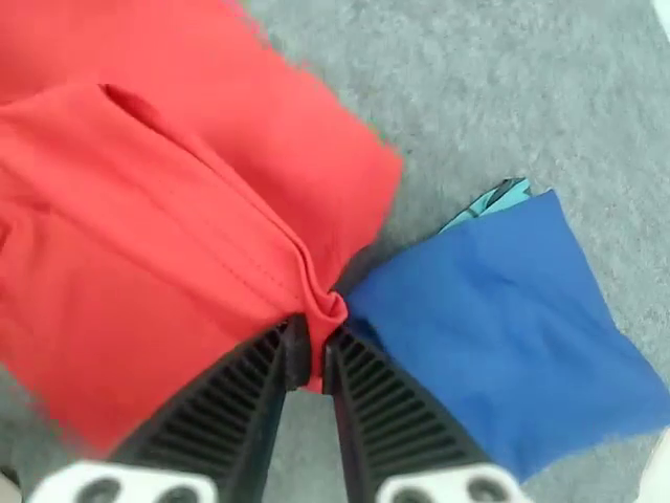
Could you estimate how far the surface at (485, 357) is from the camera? 264 millimeters
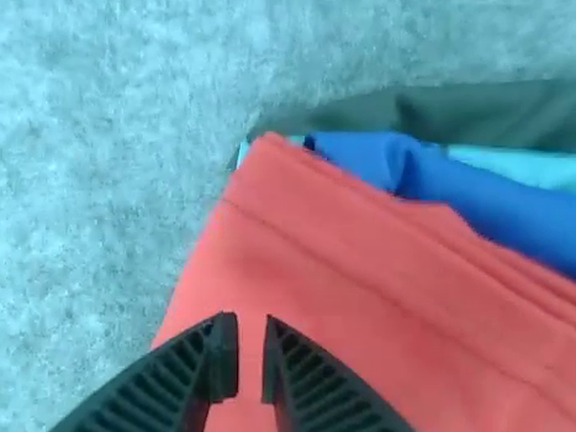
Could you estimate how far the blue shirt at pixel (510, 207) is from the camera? 141 millimeters
